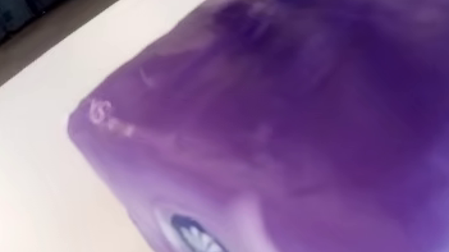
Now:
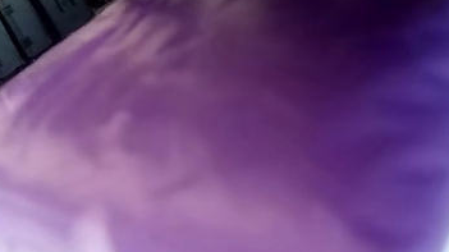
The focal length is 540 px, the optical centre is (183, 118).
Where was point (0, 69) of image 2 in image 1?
[11, 22]
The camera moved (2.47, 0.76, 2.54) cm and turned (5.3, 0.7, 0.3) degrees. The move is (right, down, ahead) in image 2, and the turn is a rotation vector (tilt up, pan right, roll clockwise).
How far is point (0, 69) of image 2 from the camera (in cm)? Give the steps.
Same point in image 1: (11, 22)
Lens distortion: too large to triangulate
Depth ≈ 385.8 cm
